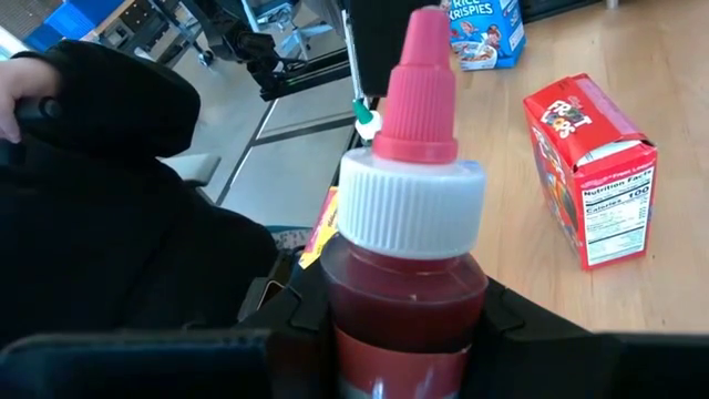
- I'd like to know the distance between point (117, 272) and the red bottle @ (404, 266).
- 0.548 m.
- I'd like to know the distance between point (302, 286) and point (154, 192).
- 0.590 m.
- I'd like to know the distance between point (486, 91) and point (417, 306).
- 0.436 m.
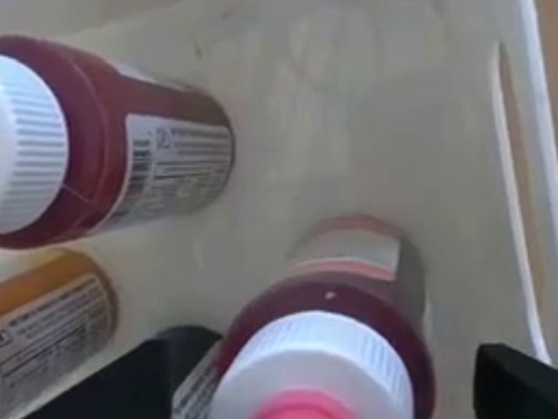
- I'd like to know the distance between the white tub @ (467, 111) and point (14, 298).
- 0.117 m.
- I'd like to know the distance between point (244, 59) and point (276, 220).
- 0.043 m.
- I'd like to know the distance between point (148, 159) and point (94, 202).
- 0.017 m.
